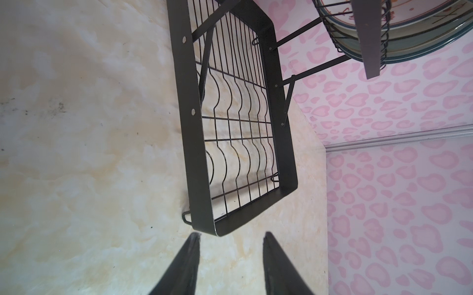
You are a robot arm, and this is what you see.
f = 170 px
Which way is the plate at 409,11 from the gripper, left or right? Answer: Pretty sure it's right.
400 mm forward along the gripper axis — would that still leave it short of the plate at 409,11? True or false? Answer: false
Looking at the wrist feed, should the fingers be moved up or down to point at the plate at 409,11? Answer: Looks like up.
